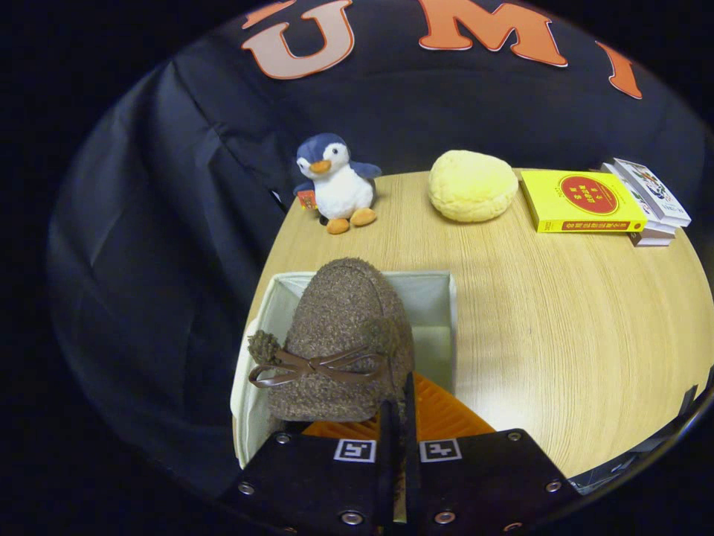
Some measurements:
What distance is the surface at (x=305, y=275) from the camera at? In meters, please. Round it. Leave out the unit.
0.25
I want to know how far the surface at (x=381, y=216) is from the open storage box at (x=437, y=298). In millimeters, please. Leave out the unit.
316
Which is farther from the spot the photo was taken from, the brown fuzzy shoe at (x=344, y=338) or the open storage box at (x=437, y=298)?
open storage box
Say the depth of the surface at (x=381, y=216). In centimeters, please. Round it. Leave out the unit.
50
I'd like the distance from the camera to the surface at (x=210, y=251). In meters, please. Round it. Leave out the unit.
0.75
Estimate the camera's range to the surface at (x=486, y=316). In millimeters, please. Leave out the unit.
314
